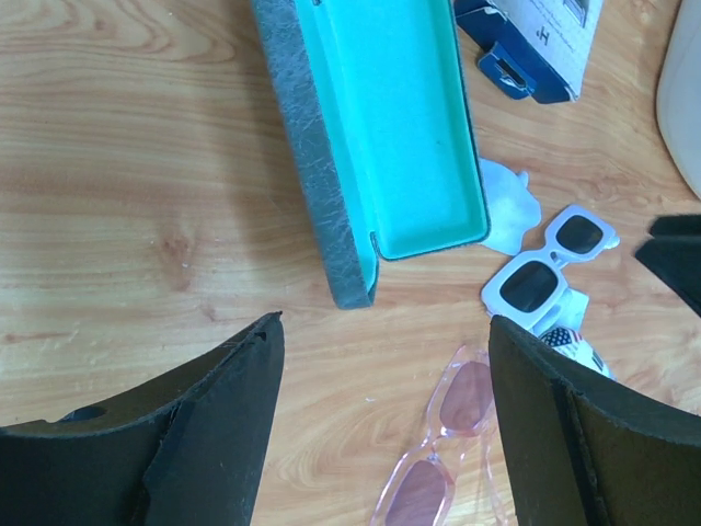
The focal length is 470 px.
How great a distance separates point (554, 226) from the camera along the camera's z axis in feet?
1.252

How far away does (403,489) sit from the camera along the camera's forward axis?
320mm

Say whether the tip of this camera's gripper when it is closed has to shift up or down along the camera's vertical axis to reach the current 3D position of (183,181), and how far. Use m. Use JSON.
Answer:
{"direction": "up", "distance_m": 0.056}

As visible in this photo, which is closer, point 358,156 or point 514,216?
point 358,156

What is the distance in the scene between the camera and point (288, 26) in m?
0.181

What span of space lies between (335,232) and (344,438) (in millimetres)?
145

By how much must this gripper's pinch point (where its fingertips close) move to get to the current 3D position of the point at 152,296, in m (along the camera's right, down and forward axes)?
(-0.099, -0.004, 0.071)

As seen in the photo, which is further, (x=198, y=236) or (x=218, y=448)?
(x=198, y=236)

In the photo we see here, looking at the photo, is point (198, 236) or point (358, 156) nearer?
point (198, 236)

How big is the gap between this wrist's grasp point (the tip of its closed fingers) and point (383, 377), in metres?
0.162

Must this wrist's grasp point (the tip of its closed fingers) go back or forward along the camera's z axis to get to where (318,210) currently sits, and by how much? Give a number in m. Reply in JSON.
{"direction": "forward", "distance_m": 0.055}

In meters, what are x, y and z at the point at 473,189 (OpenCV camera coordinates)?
(0.067, -0.040, 0.254)

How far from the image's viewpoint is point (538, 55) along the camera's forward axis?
1.010ft

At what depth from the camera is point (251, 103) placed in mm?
237

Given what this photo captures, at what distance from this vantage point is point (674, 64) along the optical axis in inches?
18.07

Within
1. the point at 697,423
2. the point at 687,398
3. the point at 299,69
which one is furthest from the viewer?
the point at 687,398

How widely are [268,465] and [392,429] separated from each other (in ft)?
0.286

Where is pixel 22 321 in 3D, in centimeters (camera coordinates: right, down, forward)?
(-12.7, 2.3, 19.4)

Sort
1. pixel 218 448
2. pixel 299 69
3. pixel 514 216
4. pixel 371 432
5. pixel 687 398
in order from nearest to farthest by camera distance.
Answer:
pixel 218 448
pixel 299 69
pixel 371 432
pixel 514 216
pixel 687 398

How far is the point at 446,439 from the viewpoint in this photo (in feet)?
1.119

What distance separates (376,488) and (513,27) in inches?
12.13

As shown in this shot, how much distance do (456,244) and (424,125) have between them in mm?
67

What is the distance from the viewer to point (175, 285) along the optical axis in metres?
0.225

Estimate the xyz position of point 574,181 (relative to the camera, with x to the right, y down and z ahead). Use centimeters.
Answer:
(19.9, -7.3, 40.6)

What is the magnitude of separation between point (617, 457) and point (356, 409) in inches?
9.39

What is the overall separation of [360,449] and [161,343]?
0.468 feet

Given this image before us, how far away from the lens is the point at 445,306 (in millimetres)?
327
